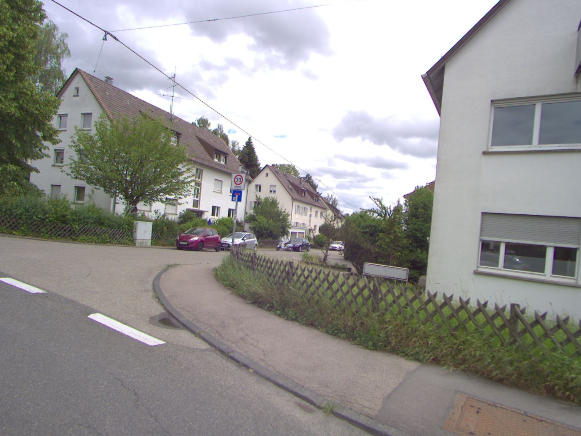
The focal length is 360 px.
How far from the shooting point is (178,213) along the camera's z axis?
109 feet

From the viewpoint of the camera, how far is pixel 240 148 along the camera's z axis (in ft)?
228

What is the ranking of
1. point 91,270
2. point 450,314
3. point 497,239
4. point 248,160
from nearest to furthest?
point 450,314 < point 91,270 < point 497,239 < point 248,160

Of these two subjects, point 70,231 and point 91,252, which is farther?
point 70,231

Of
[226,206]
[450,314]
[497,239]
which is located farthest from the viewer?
[226,206]

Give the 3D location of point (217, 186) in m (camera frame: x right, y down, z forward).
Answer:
(-7.94, -3.23, 38.79)

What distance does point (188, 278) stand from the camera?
9.10 metres

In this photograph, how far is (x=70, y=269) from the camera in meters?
8.51

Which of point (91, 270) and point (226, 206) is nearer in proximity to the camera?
point (91, 270)

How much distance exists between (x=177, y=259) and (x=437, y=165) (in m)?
10.9

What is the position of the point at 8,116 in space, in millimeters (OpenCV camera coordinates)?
(-15727, -5423, 19966)

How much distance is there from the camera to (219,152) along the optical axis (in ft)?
129

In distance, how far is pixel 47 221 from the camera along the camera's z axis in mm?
16690

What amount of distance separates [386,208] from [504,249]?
18.7 meters

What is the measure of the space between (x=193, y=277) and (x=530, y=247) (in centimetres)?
1013

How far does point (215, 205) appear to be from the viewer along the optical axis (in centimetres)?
3841

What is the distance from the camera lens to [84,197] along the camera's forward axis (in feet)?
89.3

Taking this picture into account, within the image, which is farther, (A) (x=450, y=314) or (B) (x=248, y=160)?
(B) (x=248, y=160)

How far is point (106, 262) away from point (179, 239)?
11.1 m

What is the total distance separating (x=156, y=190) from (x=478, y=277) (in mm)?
20643

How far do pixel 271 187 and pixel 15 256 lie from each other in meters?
50.9

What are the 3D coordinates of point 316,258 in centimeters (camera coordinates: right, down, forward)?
(151, 236, 2148)

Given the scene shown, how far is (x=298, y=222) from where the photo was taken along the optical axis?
6172 centimetres
